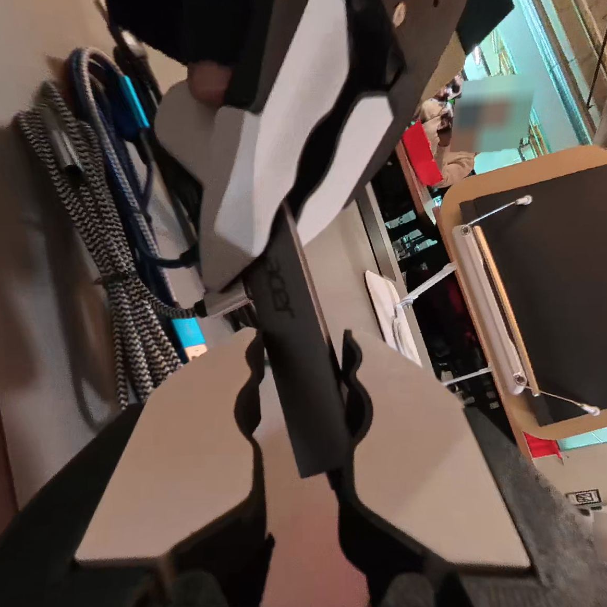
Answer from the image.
The range from the camera to pixel x=297, y=246 is 0.143m.
In the real scene, pixel x=231, y=595 and pixel x=354, y=577 are separated by 0.136m, point to point.
From the camera's viewpoint, the closer of pixel x=354, y=501 and pixel x=36, y=140 is pixel x=354, y=501.
Judging by eye, pixel x=231, y=595 is 0.178m from the camera.
Measured point to point, pixel x=61, y=141 and pixel x=354, y=501 are 0.188m apart.
Along the camera's viewing axis, pixel x=61, y=141 is 0.185m out.
